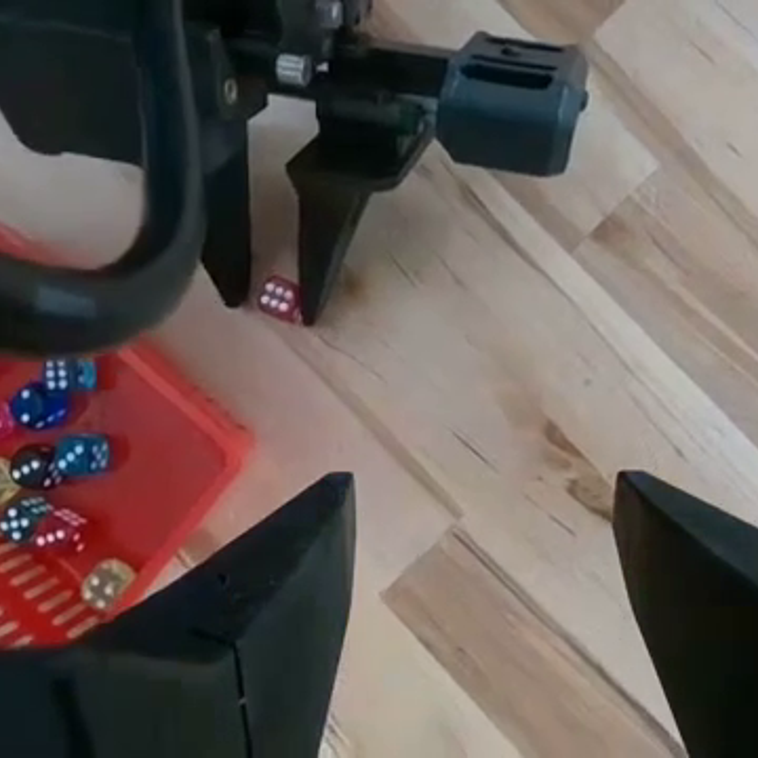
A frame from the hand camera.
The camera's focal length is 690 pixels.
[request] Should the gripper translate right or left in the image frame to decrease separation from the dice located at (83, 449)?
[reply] Left.
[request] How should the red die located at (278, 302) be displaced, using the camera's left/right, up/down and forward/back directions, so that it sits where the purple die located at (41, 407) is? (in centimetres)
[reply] Left 8.7 cm, down 3.8 cm, back 0.1 cm.
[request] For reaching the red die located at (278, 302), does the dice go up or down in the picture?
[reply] Up.
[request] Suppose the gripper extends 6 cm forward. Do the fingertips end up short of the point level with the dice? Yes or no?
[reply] Yes.
